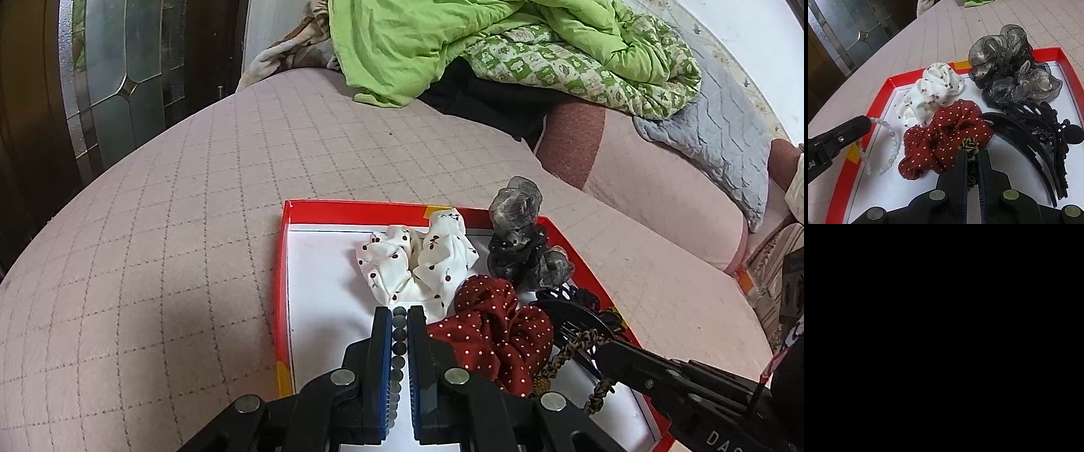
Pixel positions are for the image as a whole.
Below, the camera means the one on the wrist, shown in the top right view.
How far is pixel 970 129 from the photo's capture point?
0.579 ft

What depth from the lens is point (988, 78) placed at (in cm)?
19.3

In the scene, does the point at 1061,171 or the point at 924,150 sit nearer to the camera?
the point at 1061,171

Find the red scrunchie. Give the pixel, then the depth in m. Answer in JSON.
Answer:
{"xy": [943, 136], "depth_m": 0.185}

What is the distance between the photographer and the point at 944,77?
227mm

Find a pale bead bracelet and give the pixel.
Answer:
[885, 149]

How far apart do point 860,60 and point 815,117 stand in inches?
18.54

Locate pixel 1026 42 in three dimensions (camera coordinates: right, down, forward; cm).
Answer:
(9.4, -8.2, 21.1)

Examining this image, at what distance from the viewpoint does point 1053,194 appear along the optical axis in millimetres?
132

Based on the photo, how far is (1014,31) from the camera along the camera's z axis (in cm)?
20.7

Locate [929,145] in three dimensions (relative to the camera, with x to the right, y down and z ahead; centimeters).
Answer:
(-1.5, 3.0, 17.8)

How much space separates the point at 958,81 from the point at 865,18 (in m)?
0.774

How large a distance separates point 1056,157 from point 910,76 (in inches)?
9.45

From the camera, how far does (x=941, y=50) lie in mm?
382

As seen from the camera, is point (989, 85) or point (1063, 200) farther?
point (989, 85)

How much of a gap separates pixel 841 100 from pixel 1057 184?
1.478 feet

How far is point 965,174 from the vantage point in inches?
3.72

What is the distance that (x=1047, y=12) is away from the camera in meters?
0.336

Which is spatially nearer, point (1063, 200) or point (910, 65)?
point (1063, 200)
